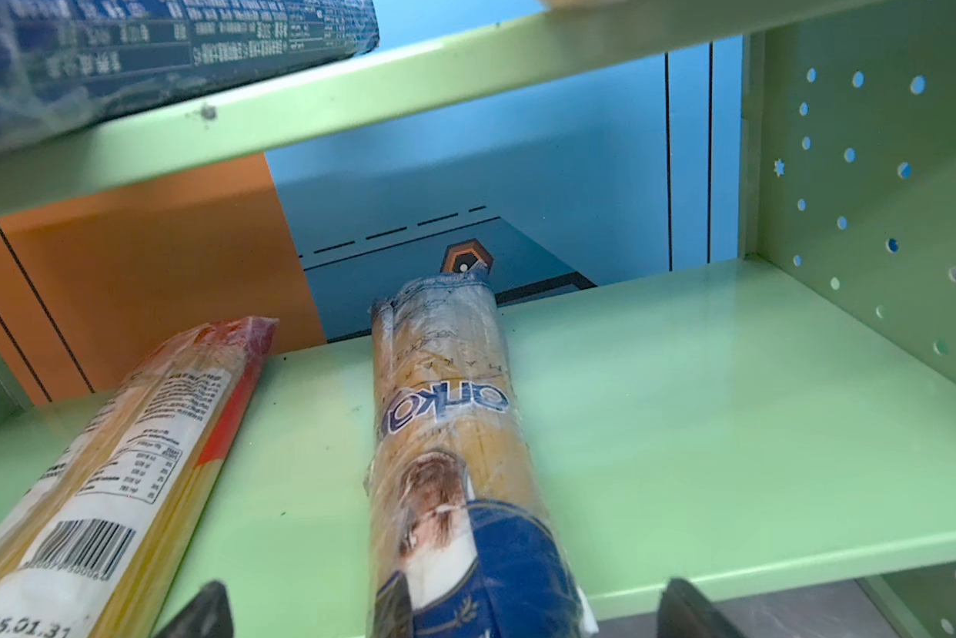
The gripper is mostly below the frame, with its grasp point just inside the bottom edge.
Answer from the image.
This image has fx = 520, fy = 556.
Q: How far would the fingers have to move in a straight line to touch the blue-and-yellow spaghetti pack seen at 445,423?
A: The fingertips are 9.6 cm from the blue-and-yellow spaghetti pack seen at 445,423.
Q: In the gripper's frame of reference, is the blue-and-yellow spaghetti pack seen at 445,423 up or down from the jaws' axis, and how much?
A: For the arm to point straight at the blue-and-yellow spaghetti pack seen at 445,423, its up/down shift in the end effector's frame is 3.0 cm down.
